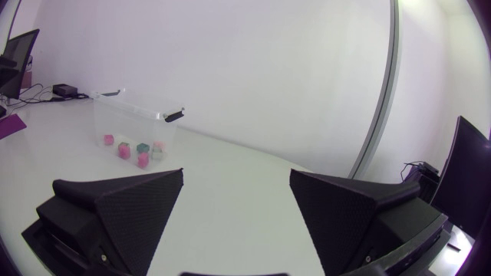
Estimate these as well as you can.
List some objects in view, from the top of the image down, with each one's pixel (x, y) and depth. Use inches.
1. clear plastic bin: [140, 130], 16.0 in
2. pink cube: [109, 139], 17.0 in
3. teal green block: [142, 148], 16.6 in
4. pink cube: [123, 149], 17.2 in
5. pink cube: [143, 161], 17.0 in

